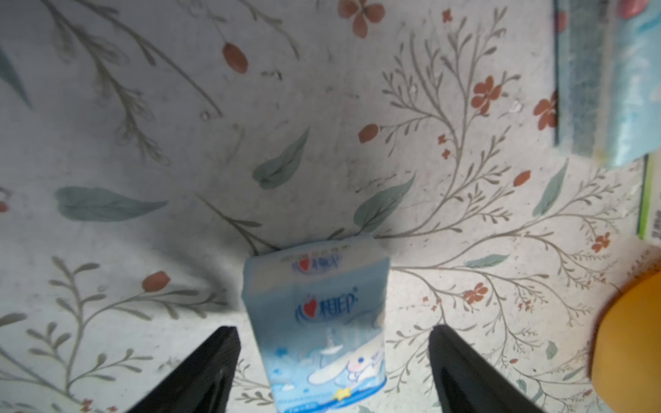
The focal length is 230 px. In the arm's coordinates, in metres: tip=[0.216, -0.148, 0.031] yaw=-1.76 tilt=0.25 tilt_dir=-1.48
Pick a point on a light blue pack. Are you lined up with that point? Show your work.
Light blue pack: pixel (314, 321)
Going straight down, the gripper lands at: (329, 337)
Offset right in the picture ≈ -0.008 m
Offset up in the picture ≈ 0.021 m
Picture right, in the arm's axes = (cos(yaw), sin(yaw)) = (cos(-1.76), sin(-1.76)) = (-0.188, -0.982)
Picture up, in the arm's axes = (-sin(yaw), cos(yaw)) = (0.982, -0.188)
Move = offset right × picture right + offset up × picture up = -0.008 × (-0.188, -0.982) + 0.021 × (0.982, -0.188) = (0.022, 0.004) m
New position = tip + move = (0.216, -0.148) + (0.022, 0.004) = (0.238, -0.144) m
Distance to move = √(0.022² + 0.004²) = 0.022 m
Lined up (within 0.02 m)? 0.022 ≥ 0.02, so no
